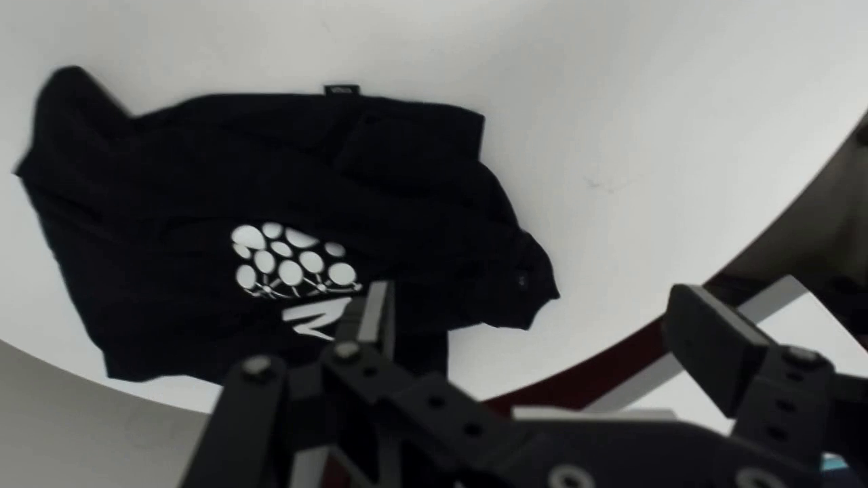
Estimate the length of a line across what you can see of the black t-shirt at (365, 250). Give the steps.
Real span ≈ 41.1 cm
Endpoints: (39, 217), (551, 269)
Apparent span = √((551 - 39)² + (269 - 217)²) = 515 px
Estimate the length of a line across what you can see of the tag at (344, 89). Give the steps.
Real span ≈ 2.6 cm
Endpoints: (325, 90), (359, 89)
Apparent span = √((359 - 325)² + (90 - 89)²) = 34 px
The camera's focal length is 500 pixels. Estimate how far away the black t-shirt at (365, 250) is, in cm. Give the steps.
Depth = focal length × real span / apparent span = 500 × 41.1 / 515 = 39.9 cm
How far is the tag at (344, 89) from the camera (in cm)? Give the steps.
Depth = focal length × real span / apparent span = 500 × 2.6 / 34 = 38.2 cm
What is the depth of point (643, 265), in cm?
40.6
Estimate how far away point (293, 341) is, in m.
0.453
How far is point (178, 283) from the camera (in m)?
0.419
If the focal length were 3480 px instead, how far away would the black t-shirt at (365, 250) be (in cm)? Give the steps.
Depth = focal length × real span / apparent span = 3480 × 41.1 / 515 = 277.7 cm
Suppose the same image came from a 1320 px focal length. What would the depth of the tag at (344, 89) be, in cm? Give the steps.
Depth = focal length × real span / apparent span = 1320 × 2.6 / 34 = 100.9 cm
